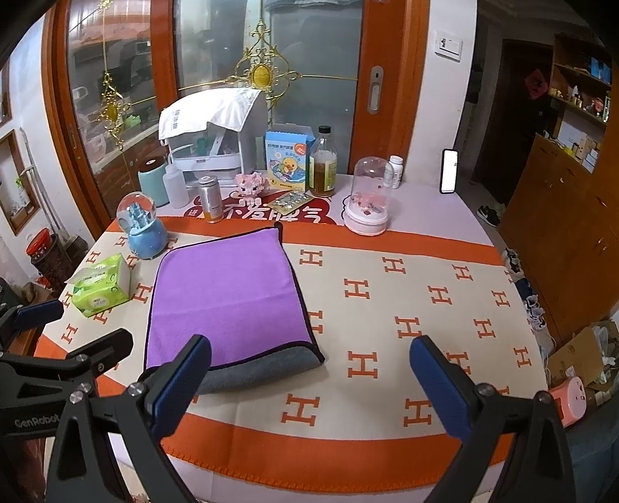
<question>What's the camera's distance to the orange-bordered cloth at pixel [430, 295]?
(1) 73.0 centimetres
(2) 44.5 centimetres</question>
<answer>(2)</answer>
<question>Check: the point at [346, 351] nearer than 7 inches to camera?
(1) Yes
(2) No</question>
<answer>(2)</answer>
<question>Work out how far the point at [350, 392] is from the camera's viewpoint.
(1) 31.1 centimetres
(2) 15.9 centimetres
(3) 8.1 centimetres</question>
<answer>(1)</answer>
